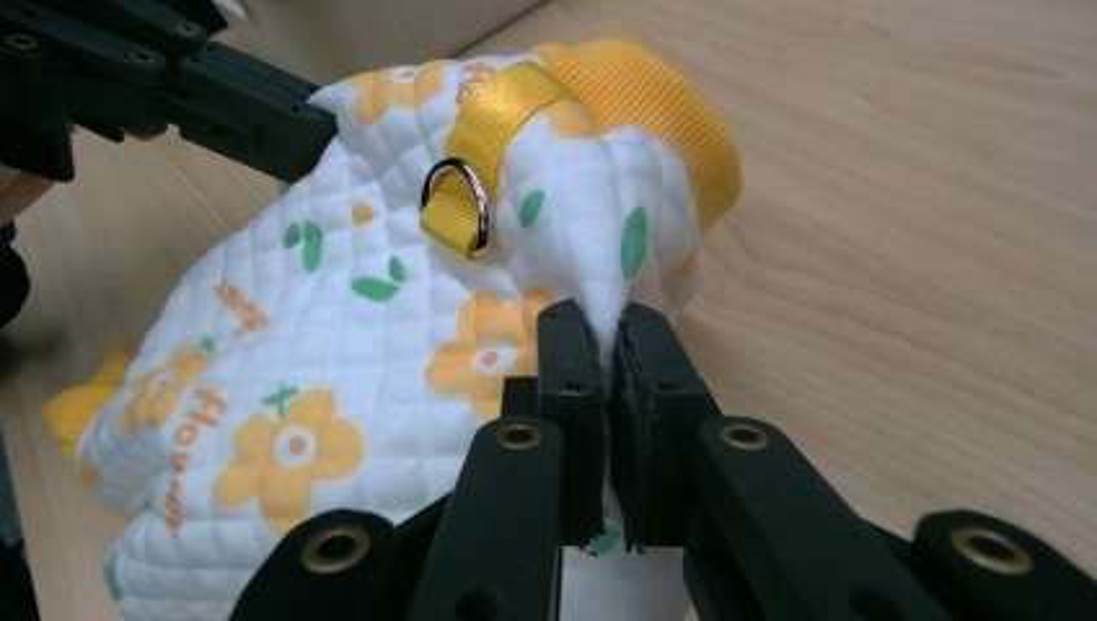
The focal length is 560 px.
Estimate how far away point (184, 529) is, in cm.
9.3
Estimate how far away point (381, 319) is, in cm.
10.7
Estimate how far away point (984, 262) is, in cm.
18.6
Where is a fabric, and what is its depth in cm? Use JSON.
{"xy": [298, 407], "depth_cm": 9.8}
